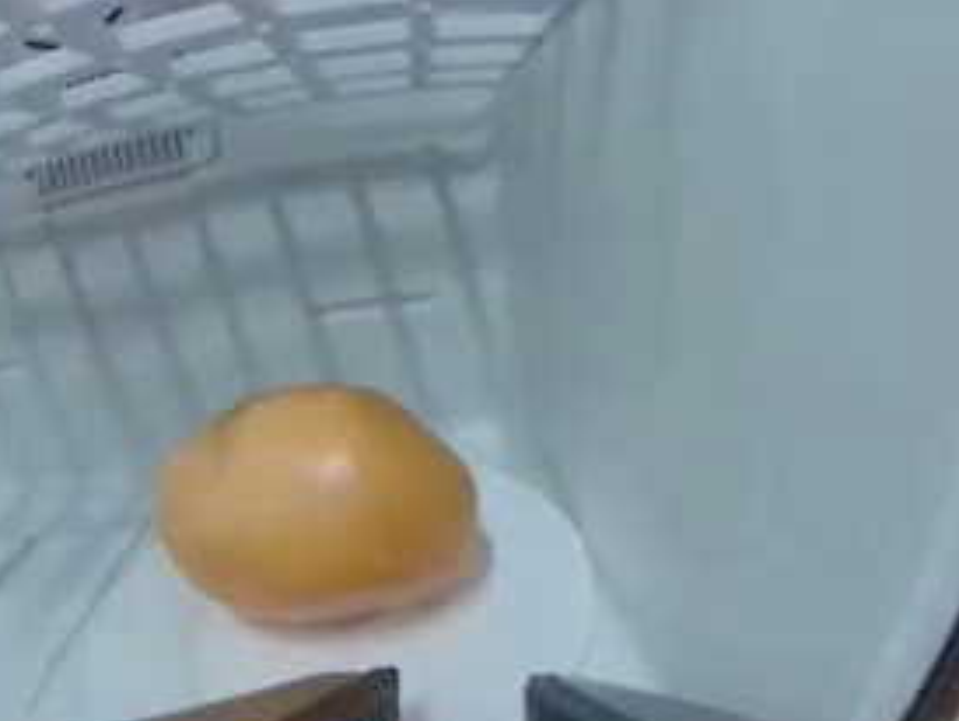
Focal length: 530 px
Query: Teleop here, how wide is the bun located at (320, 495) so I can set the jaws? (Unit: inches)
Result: Approximately 2.4 in.
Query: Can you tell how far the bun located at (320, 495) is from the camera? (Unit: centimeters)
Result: The depth is 11.7 cm.
